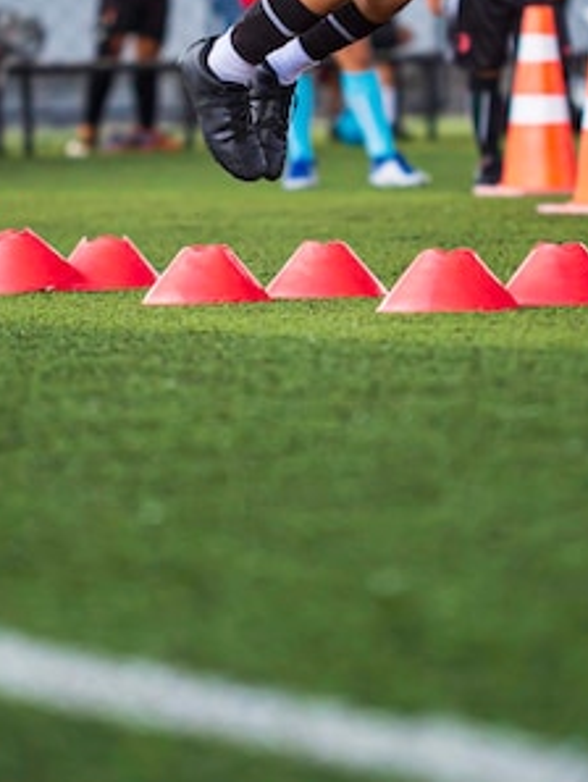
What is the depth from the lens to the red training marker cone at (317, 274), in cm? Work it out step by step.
Edges: (266, 288), (382, 288)
Physical size parallel to the image plane ≈ 25.2 cm
Size in the image = 382 − 266 = 116 px
Focal length ≈ 4300 px
Depth = focal length × physical size ÷ size in the image = 4300 × 25.2 ÷ 116 = 934.1 cm
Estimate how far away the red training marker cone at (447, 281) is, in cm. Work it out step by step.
Edges: (379, 305), (516, 303)
Physical size parallel to the image plane ≈ 27.4 cm
Size in the image = √((516 − 379)² + (305 − 303)²) = 137 px
Depth = focal length × physical size ÷ size in the image = 4300 × 27.4 ÷ 137 = 860.0 cm
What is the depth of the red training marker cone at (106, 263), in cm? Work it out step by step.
Edges: (68, 262), (146, 259)
Physical size parallel to the image plane ≈ 18.1 cm
Size in the image = √((146 − 68)² + (262 − 259)²) = 78 px
Depth = focal length × physical size ÷ size in the image = 4300 × 18.1 ÷ 78 = 997.8 cm
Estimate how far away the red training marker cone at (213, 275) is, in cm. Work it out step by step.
Edges: (143, 301), (268, 297)
Physical size parallel to the image plane ≈ 26.7 cm
Size in the image = √((268 − 143)² + (301 − 297)²) = 125 px
Depth = focal length × physical size ÷ size in the image = 4300 × 26.7 ÷ 125 = 918.5 cm
